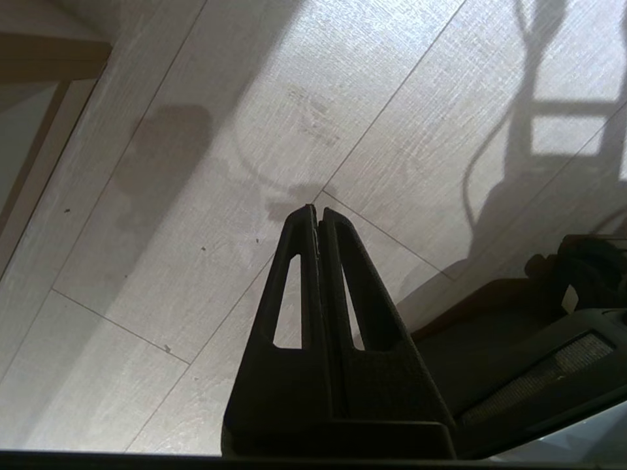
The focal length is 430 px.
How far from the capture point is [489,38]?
416 mm

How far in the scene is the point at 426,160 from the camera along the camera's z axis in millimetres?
459

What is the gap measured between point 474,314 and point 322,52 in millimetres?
353

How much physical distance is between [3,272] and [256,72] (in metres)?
0.39

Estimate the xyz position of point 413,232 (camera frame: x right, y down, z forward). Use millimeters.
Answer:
(112, -3, 490)

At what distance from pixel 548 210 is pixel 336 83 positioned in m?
0.28

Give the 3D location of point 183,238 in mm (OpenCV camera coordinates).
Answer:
(-149, 4, 476)

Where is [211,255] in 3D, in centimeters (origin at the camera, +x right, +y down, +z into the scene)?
(-11.8, 2.4, 48.6)

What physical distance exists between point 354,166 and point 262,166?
98mm

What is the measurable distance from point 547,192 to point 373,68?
9.34 inches

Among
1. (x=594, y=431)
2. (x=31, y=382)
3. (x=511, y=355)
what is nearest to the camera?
(x=594, y=431)

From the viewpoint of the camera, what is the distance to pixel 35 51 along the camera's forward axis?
276 mm

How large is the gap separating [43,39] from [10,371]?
47.3 centimetres

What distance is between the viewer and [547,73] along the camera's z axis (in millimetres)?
432

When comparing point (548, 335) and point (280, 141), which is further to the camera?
point (280, 141)

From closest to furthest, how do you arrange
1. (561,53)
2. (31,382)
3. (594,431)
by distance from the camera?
(594,431), (561,53), (31,382)

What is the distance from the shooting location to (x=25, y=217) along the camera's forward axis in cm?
43.5

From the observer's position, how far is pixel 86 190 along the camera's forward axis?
44.7 cm

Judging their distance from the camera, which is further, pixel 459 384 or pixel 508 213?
pixel 508 213

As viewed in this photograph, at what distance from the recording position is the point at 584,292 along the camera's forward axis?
1.441ft

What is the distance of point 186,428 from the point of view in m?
0.59

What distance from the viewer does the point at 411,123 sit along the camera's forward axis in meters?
0.44
